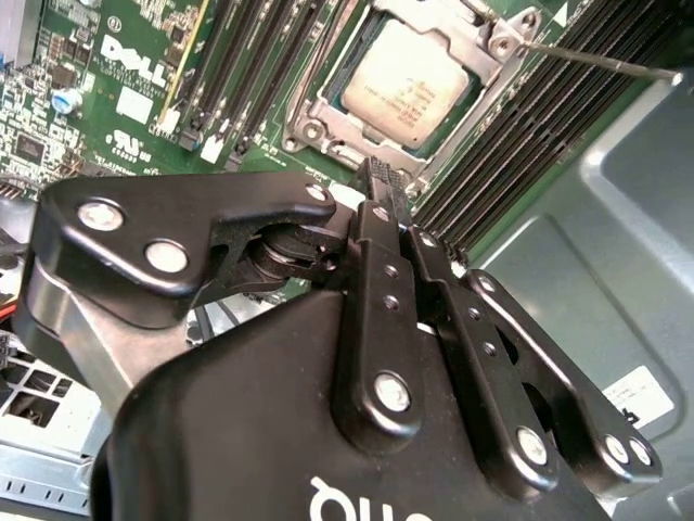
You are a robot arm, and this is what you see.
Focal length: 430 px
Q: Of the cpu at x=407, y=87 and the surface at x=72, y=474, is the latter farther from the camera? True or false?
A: True
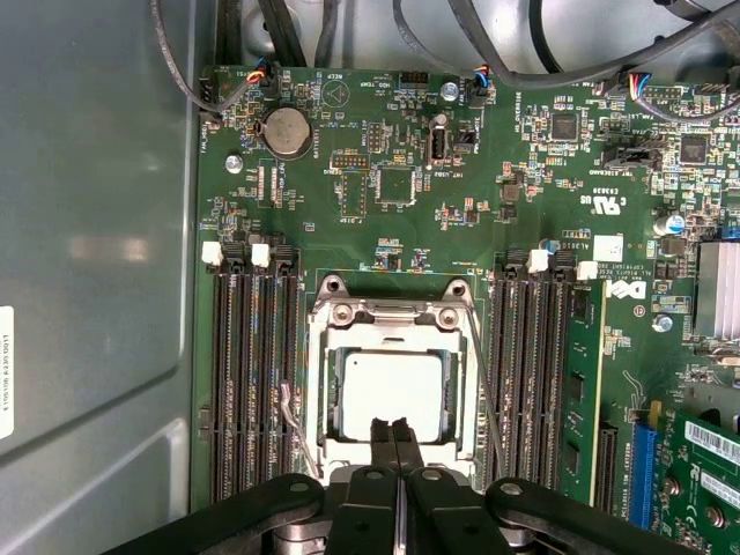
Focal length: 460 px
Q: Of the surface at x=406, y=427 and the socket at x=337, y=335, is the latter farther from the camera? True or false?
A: True
